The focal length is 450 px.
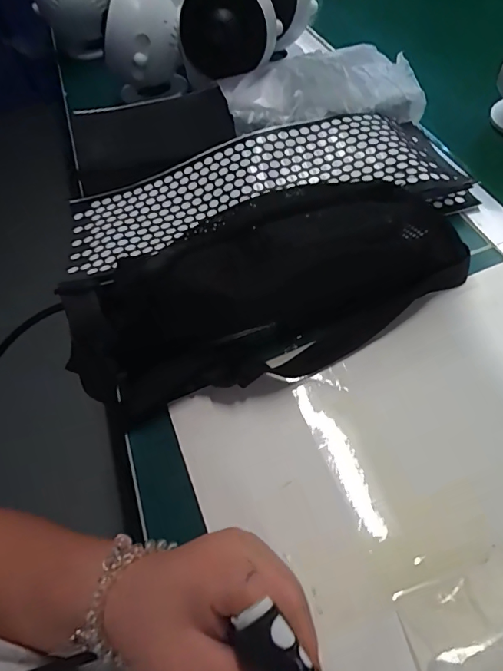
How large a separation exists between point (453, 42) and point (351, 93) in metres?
0.87

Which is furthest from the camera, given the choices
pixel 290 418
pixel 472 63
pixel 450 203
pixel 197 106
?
pixel 472 63

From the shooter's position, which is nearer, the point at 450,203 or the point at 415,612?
the point at 415,612

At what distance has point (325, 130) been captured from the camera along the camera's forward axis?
0.45 metres

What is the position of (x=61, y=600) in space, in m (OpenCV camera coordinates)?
(-0.106, 0.149, 0.266)

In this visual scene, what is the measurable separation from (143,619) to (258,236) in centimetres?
23.8

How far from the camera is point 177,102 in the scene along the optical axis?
544 millimetres

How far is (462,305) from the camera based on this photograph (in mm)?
358

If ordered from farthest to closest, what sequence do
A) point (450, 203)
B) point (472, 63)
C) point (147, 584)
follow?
1. point (472, 63)
2. point (450, 203)
3. point (147, 584)

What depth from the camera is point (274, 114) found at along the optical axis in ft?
1.51

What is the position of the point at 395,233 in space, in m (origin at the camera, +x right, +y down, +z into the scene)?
(0.114, -0.080, 0.345)

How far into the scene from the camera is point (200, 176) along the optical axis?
455 millimetres

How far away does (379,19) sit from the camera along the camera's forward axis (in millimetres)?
1003

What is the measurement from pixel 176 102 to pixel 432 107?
39.81 inches

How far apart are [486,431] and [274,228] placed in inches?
8.25

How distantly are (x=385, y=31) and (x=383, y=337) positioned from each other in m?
1.02

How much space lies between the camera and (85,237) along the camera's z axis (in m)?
0.45

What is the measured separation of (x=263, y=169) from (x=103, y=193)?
171 millimetres

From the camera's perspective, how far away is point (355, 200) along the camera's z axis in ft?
1.09

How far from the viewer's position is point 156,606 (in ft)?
0.70

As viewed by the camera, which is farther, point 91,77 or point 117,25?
point 91,77

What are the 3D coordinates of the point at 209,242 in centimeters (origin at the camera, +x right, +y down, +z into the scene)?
(-2.9, -6.6, 32.4)

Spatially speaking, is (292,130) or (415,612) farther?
(292,130)
